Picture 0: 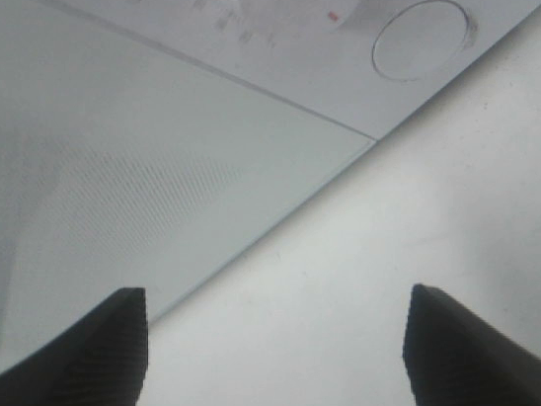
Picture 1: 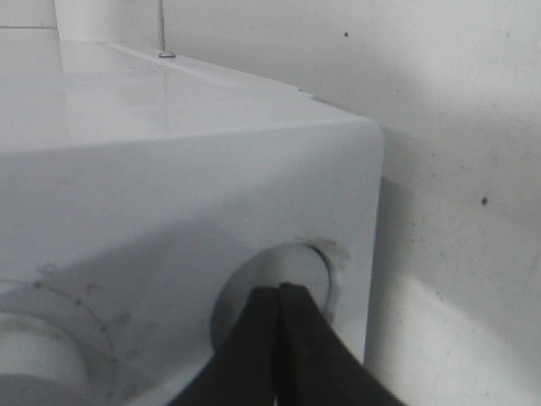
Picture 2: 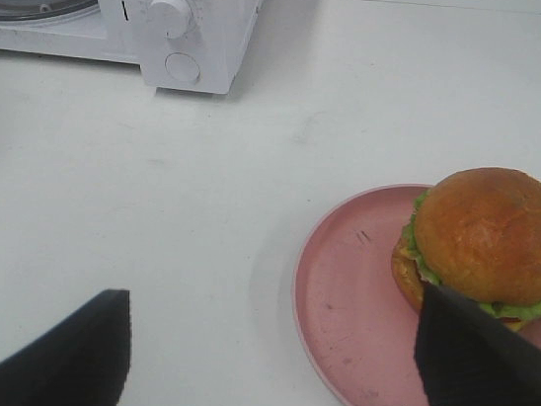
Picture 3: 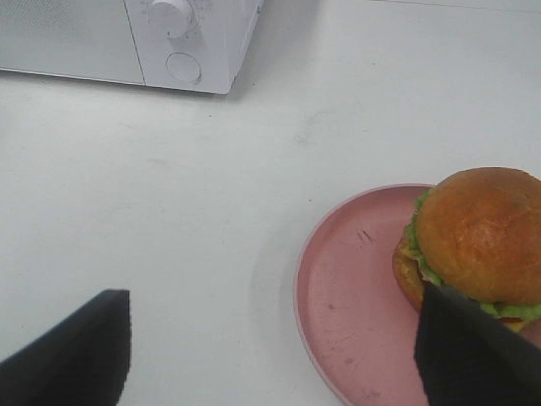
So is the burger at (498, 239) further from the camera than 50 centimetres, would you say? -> No.
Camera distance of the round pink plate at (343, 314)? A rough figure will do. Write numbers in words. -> Thirty-seven centimetres.
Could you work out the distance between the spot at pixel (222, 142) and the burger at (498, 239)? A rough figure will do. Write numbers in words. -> Twenty-nine centimetres.
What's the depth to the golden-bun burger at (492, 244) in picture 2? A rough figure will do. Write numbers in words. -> Twenty-nine centimetres.
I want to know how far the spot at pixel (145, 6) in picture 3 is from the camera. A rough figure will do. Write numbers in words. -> Forty-five centimetres.
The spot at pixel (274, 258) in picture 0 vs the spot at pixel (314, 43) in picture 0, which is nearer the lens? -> The spot at pixel (314, 43) in picture 0.
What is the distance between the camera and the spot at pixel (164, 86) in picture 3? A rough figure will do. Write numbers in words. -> Fifty-two centimetres.
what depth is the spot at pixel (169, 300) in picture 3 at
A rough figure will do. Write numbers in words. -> Thirty-eight centimetres.
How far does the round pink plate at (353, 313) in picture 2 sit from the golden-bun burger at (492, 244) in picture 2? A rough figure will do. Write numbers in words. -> Twelve centimetres.
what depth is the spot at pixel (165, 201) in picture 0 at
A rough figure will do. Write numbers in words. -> Twenty-two centimetres.
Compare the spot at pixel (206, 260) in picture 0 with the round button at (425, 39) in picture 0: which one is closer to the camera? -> The round button at (425, 39) in picture 0.
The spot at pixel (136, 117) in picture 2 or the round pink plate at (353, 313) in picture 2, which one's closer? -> The round pink plate at (353, 313) in picture 2.
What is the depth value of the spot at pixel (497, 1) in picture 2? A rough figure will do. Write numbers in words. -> Sixty-seven centimetres.
